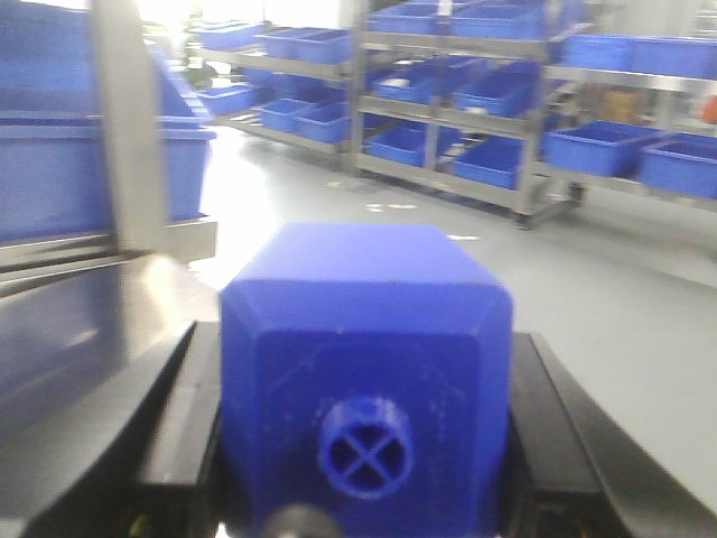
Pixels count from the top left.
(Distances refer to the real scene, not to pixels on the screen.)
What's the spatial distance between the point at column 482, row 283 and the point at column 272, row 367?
~33mm
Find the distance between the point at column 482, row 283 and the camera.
~83mm
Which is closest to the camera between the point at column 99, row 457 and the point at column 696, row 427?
the point at column 99, row 457
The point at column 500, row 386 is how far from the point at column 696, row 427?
~1995mm
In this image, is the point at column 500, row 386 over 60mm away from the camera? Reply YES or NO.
YES
